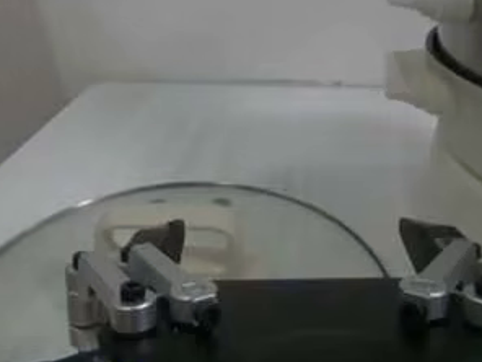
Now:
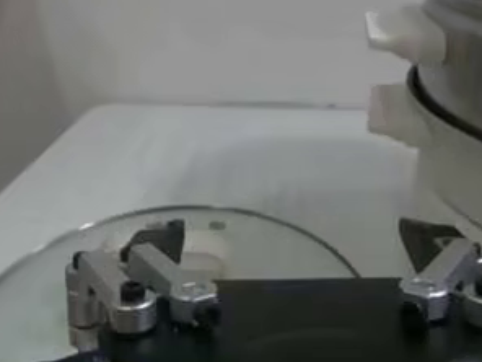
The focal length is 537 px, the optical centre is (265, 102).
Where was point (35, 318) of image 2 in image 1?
[29, 298]
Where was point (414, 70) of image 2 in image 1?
[434, 36]
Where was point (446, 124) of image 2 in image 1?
[471, 85]
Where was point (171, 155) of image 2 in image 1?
[173, 132]
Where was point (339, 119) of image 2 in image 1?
[347, 95]
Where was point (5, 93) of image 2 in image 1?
[1, 71]
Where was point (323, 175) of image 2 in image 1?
[331, 150]
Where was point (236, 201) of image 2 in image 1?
[241, 177]
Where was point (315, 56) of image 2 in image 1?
[321, 30]
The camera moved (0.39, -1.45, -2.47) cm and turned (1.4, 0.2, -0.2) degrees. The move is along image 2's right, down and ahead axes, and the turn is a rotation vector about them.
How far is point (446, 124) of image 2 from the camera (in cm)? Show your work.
In image 1: (471, 85)
Lens distortion: small
Without the rotation = (471, 85) rotated by (-1.4, -0.2, 0.2) degrees = (469, 99)
Parallax in y = 99 - 124 = -25 px
Pixels from centre = 99 - 102 = -3 px
Depth = (focal length × move down - pixels from centre × move ahead) / parallax = (537 × (-1.45) - (-3) × (-2.47)) / (-25) = (-778.65 - 7.41) / (-25) = -786.06 / (-25) = 31.4 cm
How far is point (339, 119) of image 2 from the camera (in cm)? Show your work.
In image 1: (347, 95)
Lens distortion: small
Without the rotation = (347, 95) rotated by (-1.4, -0.2, 0.2) degrees = (345, 108)
Parallax in y = 108 - 119 = -11 px
Pixels from centre = 108 - 102 = 6 px
Depth = (focal length × move down - pixels from centre × move ahead) / parallax = (537 × (-1.45) - 6 × (-2.47)) / (-11) = (-778.65 - (-14.82)) / (-11) = -763.83 / (-11) = 69.4 cm
